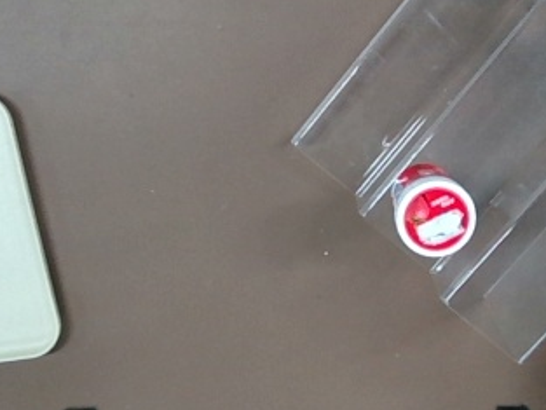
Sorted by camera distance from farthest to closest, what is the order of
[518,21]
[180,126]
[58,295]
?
[58,295], [180,126], [518,21]

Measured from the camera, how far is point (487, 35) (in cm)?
57.5

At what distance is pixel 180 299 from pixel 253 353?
0.283 ft

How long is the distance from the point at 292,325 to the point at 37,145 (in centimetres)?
28.3

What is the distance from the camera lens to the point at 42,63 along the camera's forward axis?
630 millimetres

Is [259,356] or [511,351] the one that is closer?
[511,351]

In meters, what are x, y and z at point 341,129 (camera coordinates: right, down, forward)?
(0.060, -0.067, 0.610)

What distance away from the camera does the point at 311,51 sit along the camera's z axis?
1.965 feet

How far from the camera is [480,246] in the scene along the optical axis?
0.570m

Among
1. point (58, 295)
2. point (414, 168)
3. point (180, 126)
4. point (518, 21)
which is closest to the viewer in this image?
point (414, 168)

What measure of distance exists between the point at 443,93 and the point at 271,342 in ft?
0.927

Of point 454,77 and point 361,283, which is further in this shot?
point 361,283

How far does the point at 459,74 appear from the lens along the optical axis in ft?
1.926

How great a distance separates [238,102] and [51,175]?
0.184 m

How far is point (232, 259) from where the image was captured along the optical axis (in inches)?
25.60

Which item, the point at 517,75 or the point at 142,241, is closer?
the point at 517,75

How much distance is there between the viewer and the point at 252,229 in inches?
25.28

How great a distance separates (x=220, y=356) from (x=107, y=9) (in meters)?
0.333

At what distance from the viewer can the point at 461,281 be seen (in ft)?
1.964

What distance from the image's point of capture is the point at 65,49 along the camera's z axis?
626mm

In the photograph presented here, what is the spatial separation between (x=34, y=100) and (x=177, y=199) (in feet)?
0.500

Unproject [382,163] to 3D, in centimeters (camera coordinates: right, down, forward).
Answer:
(9.8, -3.7, 60.8)

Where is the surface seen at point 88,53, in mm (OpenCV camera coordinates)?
(-161, -134, 623)
